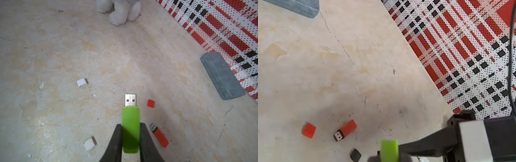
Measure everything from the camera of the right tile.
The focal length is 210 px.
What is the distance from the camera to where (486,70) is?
745mm

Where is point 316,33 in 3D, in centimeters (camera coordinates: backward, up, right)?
(-46.5, 10.4, -16.2)

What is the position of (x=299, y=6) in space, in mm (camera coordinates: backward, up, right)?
(-435, 153, -190)

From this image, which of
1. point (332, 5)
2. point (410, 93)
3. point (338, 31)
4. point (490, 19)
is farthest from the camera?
point (490, 19)

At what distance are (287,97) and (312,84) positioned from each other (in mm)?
56

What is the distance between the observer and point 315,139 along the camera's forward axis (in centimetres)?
35.2

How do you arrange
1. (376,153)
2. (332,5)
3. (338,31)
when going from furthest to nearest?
1. (332,5)
2. (338,31)
3. (376,153)

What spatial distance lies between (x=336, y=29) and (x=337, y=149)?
282 millimetres

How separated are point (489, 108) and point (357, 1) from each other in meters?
0.59

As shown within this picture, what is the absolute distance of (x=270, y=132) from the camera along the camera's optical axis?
1.011ft

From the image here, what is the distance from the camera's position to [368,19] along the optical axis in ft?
2.17

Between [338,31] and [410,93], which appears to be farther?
[410,93]

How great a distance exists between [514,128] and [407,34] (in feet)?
2.44

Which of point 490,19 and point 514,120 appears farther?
point 490,19

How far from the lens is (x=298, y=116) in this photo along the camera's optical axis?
13.73 inches

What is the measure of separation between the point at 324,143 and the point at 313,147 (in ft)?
0.07

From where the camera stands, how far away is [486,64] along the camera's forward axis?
738 mm

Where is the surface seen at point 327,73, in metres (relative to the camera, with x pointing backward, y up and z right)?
(-0.433, 0.018, -0.124)

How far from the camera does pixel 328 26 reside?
508mm

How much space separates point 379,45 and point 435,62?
0.30m

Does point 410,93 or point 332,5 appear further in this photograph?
point 410,93

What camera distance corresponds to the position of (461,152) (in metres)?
0.24

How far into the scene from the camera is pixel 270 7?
408 mm
